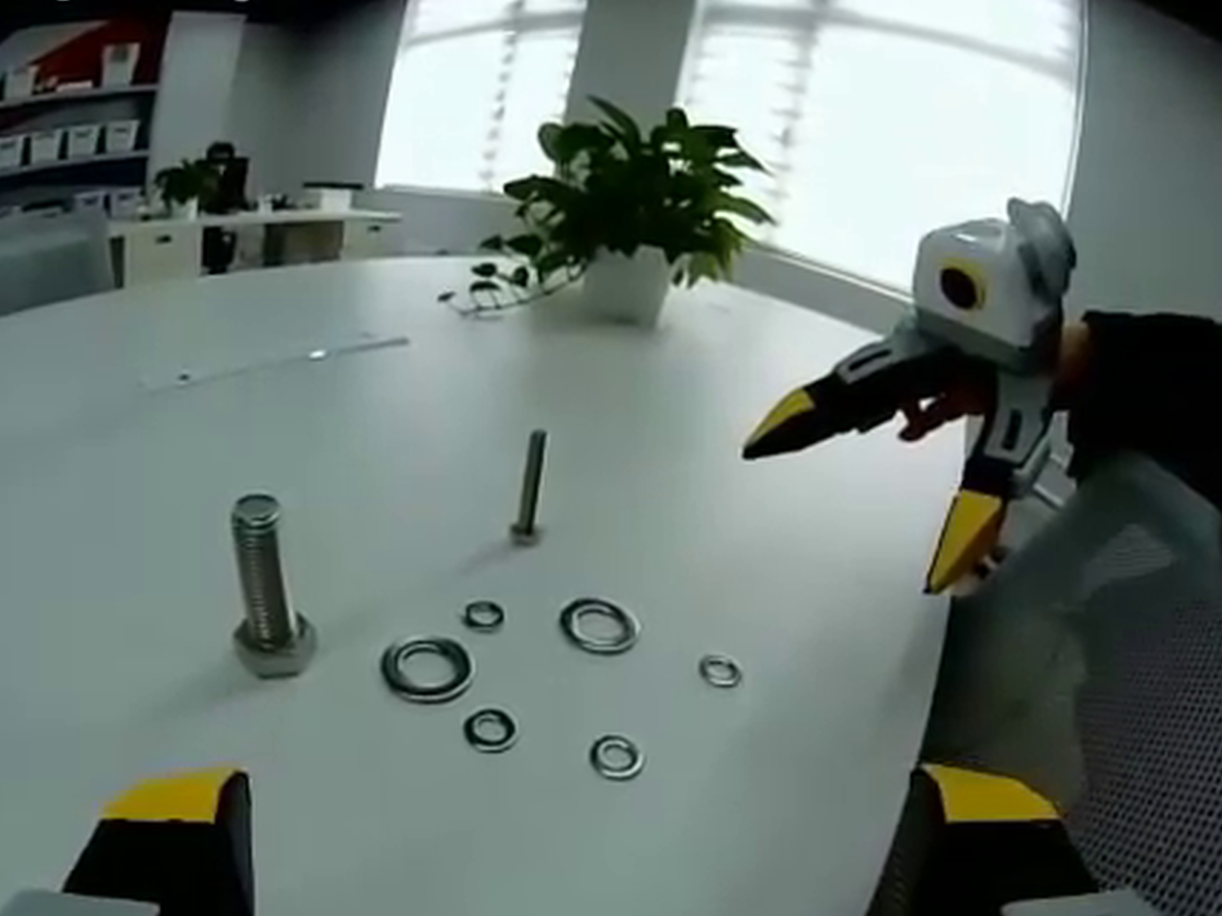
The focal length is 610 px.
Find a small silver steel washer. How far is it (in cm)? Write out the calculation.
Position in the image: (573, 611)
Edge pixels: (559, 626), (636, 626)
Size in pixels = 636 - 559 = 77 px
Actual size ≈ 3.6 cm
Distance from the camera = focal length * actual size / size in pixels = 610 * 3.6 / 77 = 28.5 cm
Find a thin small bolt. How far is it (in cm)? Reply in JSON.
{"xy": [522, 530], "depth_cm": 32.5}
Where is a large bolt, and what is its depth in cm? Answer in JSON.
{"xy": [276, 639], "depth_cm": 21.1}
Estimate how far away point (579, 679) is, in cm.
24.1
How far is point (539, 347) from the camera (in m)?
0.703
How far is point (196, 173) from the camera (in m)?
2.671
